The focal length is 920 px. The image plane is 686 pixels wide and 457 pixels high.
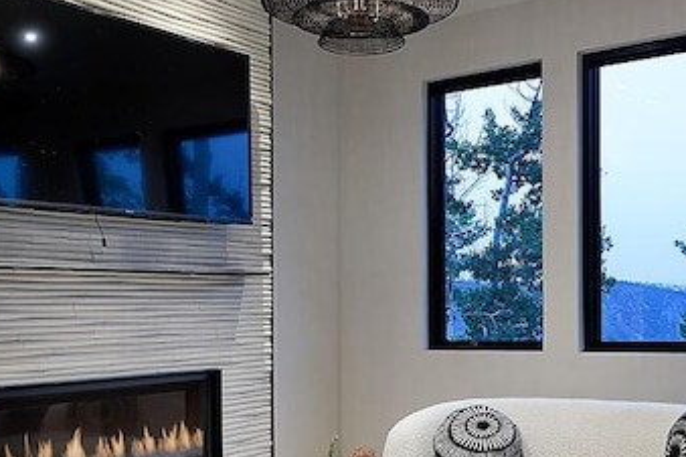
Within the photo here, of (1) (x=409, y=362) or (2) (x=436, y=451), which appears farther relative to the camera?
(1) (x=409, y=362)

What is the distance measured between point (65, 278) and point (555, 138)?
2673 millimetres

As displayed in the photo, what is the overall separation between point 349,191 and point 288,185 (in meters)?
0.50

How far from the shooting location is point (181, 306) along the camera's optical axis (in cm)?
392

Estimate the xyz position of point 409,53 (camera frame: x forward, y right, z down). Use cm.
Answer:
(553, 40, -103)

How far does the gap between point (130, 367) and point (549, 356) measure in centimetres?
224

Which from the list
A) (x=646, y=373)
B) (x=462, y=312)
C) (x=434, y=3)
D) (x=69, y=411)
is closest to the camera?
(x=434, y=3)

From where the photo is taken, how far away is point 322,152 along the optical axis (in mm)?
5626

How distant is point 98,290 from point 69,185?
1.41ft

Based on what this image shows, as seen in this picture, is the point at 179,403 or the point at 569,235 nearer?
the point at 179,403

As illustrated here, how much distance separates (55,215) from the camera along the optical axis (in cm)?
351

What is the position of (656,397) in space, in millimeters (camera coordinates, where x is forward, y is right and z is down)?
(4402, 1559, 836)

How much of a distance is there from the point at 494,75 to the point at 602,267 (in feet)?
4.18

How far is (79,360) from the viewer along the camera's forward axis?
352 centimetres

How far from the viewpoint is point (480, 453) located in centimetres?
407

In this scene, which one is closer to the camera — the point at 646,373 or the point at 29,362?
the point at 29,362

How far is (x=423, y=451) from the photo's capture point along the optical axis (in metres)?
4.14

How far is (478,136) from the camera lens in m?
5.35

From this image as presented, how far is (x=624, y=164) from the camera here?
479 centimetres

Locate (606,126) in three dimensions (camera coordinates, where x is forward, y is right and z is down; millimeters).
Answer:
(4864, 1406, -547)

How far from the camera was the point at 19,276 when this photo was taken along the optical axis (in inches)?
132

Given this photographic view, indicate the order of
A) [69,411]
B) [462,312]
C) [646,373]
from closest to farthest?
[69,411], [646,373], [462,312]

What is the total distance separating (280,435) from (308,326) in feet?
2.22
